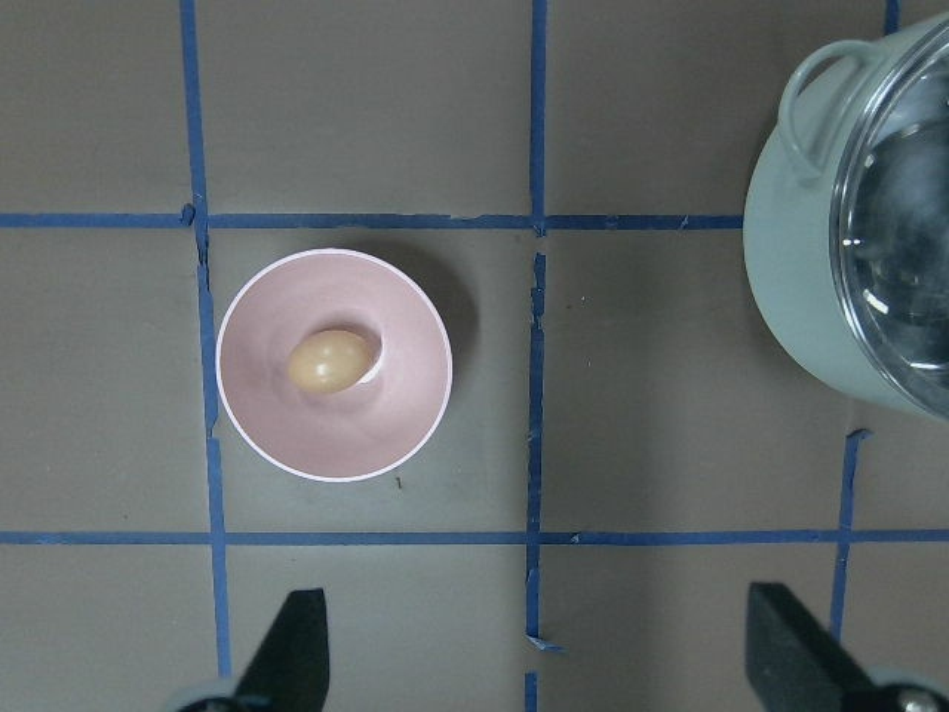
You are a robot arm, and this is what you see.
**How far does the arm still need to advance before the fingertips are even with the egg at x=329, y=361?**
12.1 inches more.

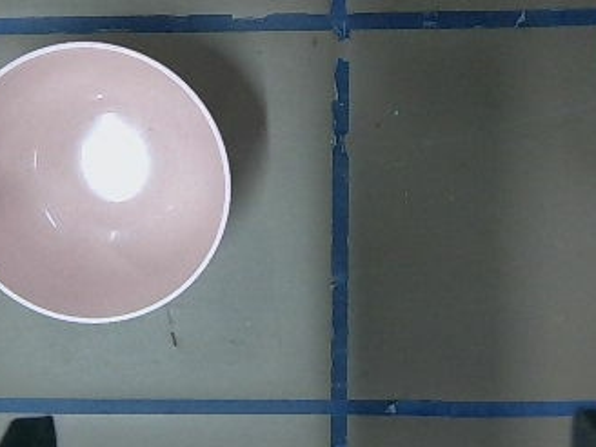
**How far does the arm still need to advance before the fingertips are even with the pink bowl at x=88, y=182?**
13.4 inches more.

